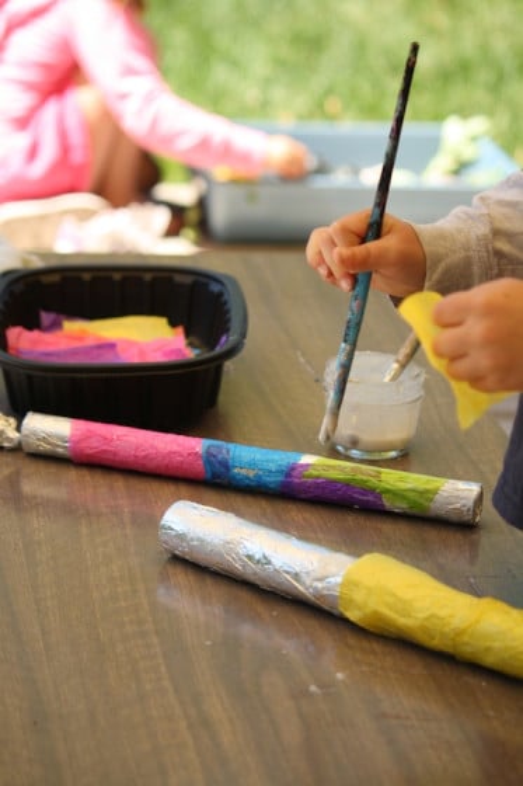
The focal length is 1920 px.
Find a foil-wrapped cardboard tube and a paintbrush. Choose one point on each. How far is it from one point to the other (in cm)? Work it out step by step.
Foil-wrapped cardboard tube: at (253, 468), depth ~ 111.2 cm
Paintbrush: at (365, 278), depth ~ 107.0 cm
Difference across the image ~ 12.4 cm
Depth difference = 111.2 - 107.0 = 4.2 cm
Distance = sqrt(difference across the image**2 + depth difference**2) = sqrt(12.4**2 + 4.2**2) = 13.1 cm
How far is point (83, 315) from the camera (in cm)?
131.8
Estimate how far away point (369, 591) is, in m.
0.978
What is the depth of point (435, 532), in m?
1.082
